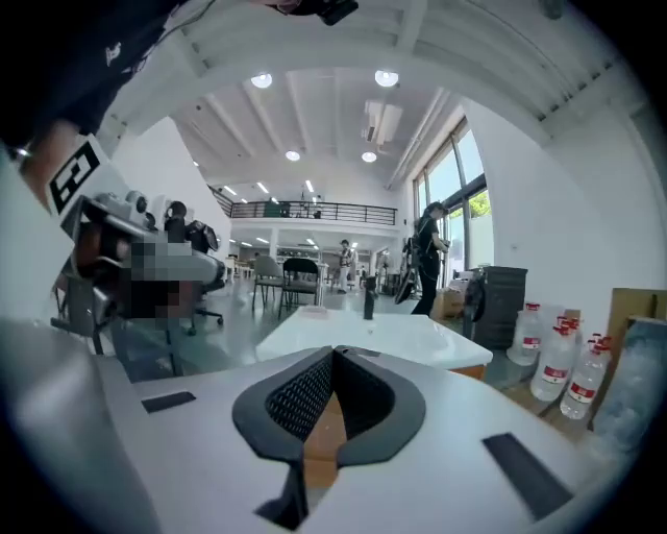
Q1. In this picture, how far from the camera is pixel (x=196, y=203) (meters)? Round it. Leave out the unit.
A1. 2.94

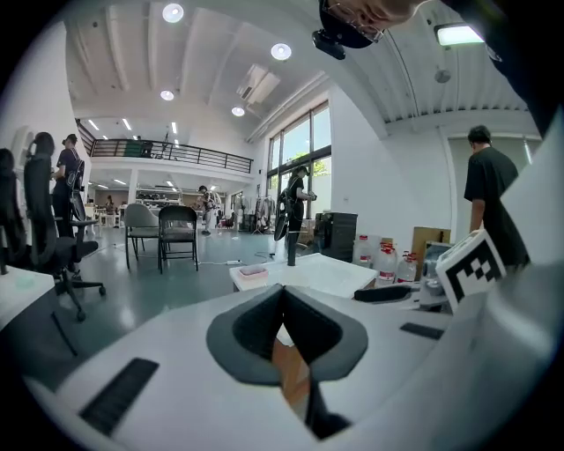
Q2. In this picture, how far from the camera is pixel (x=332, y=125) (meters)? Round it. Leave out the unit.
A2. 2.79

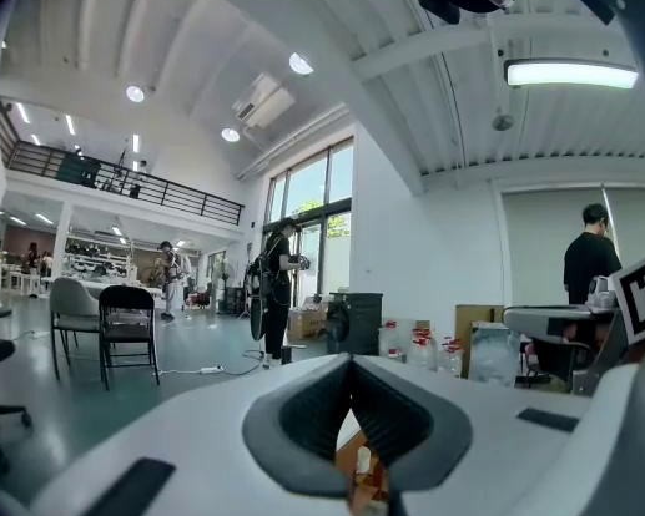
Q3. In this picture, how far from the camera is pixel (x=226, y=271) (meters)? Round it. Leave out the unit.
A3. 5.43

